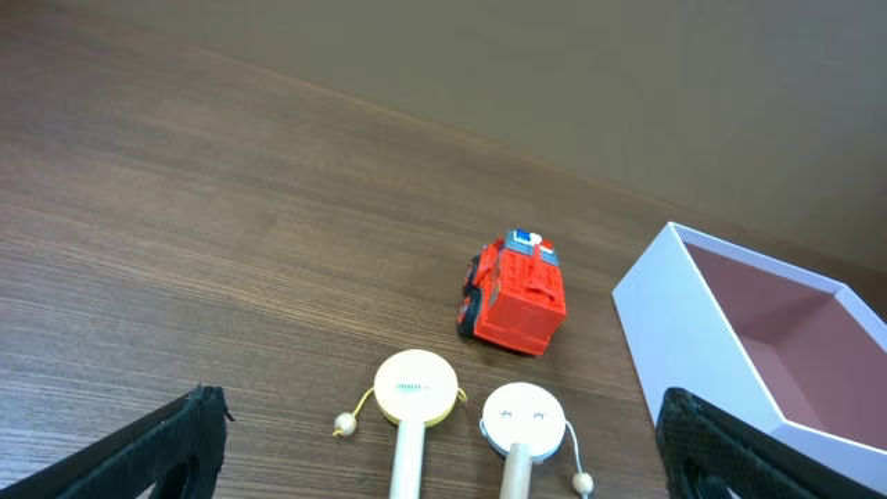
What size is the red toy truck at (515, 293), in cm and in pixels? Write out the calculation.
Real size ≈ 8.5 cm
Endpoints: (501, 345), (532, 233)
Size in the image = √((532 - 501)² + (345 - 233)²) = 116 px
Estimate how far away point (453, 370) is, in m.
0.305
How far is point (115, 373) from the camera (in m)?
0.232
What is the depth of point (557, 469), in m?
0.274
